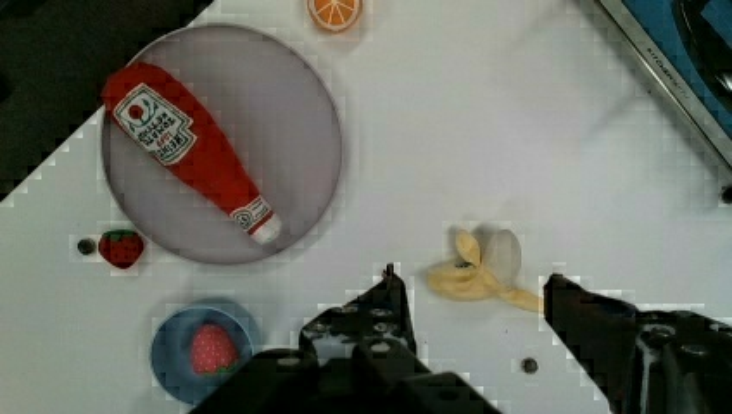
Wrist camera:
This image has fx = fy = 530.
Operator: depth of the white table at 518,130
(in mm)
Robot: ~570 millimetres
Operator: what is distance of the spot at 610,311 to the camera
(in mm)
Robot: ~138 millimetres
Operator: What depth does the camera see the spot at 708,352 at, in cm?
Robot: ~11.0 centimetres
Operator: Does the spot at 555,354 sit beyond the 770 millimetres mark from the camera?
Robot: No
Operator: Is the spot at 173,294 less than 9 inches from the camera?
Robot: No
